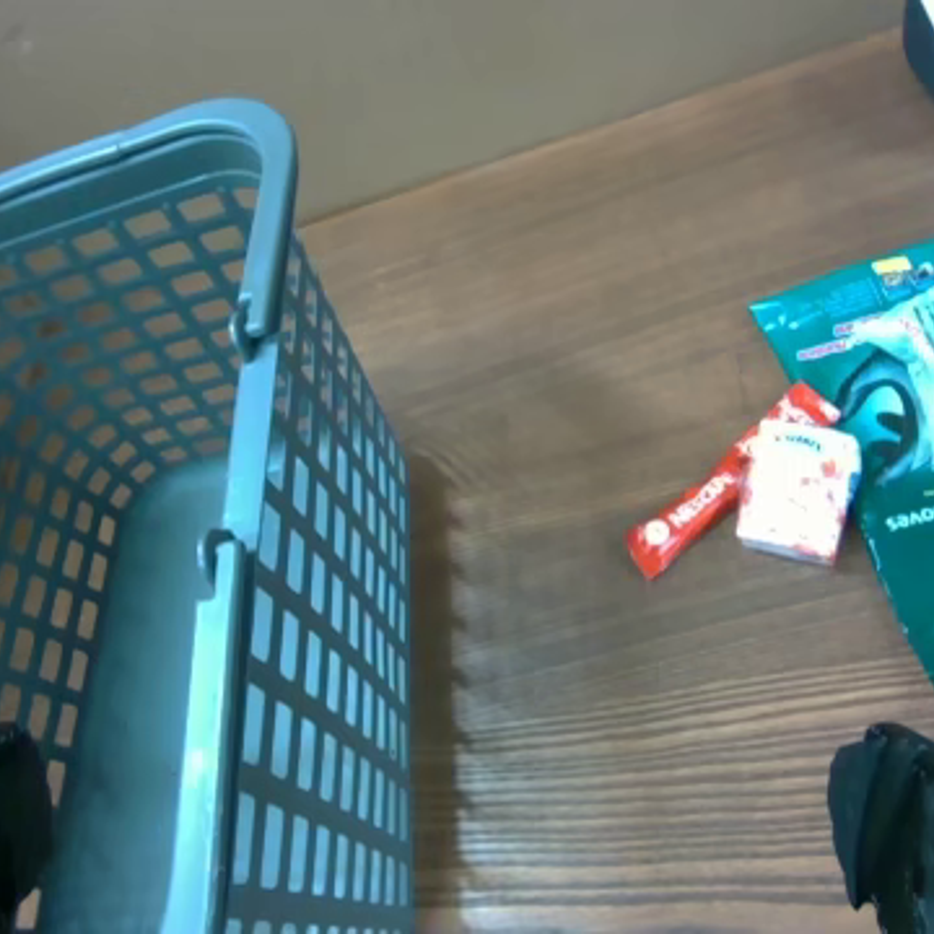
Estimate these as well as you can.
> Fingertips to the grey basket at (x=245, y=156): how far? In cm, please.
38.7 centimetres
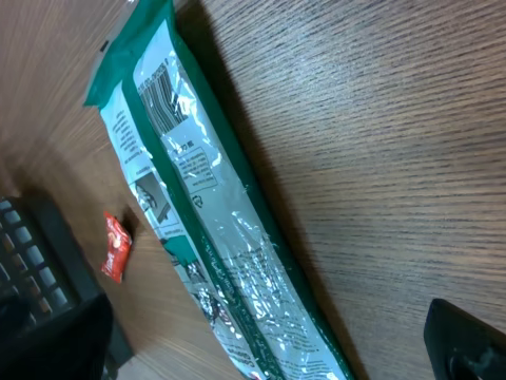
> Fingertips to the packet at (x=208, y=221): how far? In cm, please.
12.0 centimetres
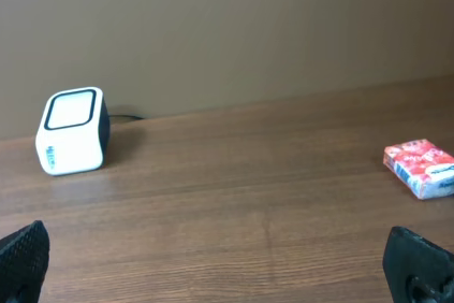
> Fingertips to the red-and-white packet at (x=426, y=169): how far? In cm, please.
35.0 centimetres
